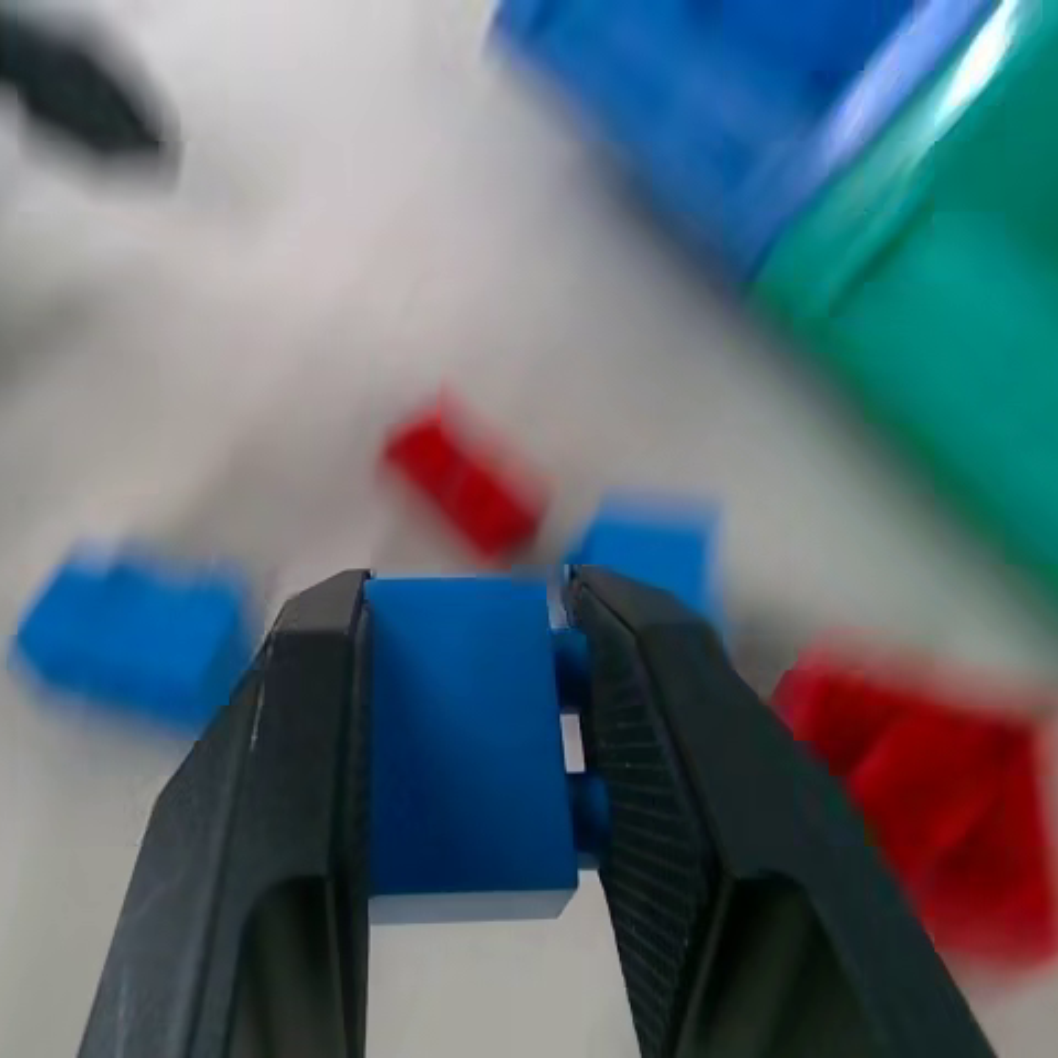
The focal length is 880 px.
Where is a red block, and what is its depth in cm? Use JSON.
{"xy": [457, 463], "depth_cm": 17.3}
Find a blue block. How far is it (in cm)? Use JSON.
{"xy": [472, 825], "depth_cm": 8.2}
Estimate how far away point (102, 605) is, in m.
0.15
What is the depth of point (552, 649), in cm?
9.2
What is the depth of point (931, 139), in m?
0.15
